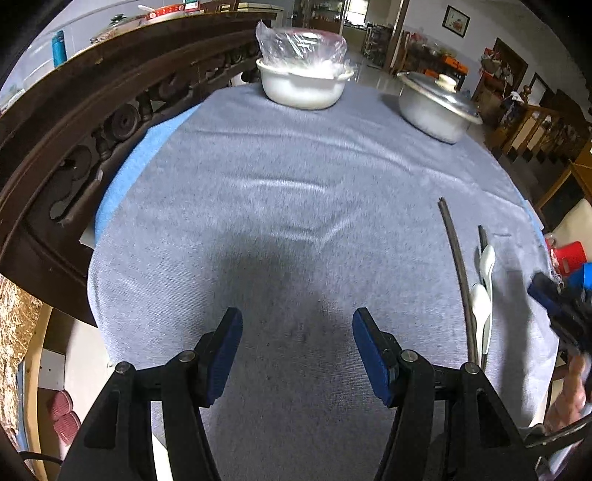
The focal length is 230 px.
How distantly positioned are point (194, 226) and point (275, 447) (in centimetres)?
21.4

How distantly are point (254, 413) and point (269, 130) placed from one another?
1.162 feet

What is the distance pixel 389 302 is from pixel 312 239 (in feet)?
0.313

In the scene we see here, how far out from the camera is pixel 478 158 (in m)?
0.392

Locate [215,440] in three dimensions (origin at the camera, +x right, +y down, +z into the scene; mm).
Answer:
(-62, 145, 124)

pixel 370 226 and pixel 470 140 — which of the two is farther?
pixel 470 140

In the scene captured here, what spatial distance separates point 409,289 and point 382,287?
1.20 inches

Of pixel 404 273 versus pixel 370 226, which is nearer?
pixel 404 273

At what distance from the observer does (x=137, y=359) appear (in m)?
0.144

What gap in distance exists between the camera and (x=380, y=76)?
8.406ft

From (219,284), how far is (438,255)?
0.238 meters

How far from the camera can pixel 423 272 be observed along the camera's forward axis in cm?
21.5

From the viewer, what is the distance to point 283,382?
155mm

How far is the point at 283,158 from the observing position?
27.6 cm

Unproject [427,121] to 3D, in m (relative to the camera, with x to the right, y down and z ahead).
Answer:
(0.277, -0.278, 0.356)

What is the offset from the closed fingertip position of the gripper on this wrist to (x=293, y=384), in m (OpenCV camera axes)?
(-0.002, 0.066, 0.024)

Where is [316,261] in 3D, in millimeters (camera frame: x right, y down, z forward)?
(19, 7, 209)

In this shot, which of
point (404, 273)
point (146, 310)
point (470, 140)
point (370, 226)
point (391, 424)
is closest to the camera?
point (391, 424)

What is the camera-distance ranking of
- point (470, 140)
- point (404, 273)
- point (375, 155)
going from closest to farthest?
point (404, 273)
point (375, 155)
point (470, 140)

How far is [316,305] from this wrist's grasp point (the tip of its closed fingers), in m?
0.061

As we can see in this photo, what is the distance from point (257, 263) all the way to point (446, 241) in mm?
229

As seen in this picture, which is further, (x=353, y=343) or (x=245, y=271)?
(x=245, y=271)

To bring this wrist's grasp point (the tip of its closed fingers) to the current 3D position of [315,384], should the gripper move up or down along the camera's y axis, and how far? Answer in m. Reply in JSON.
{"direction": "down", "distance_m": 0.067}

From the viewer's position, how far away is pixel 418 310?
0.194m

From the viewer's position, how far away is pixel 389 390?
0.066m

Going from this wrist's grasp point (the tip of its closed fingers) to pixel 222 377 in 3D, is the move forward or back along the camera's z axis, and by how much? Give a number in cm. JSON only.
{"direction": "back", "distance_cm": 5.6}

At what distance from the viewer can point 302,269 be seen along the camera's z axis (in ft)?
0.668
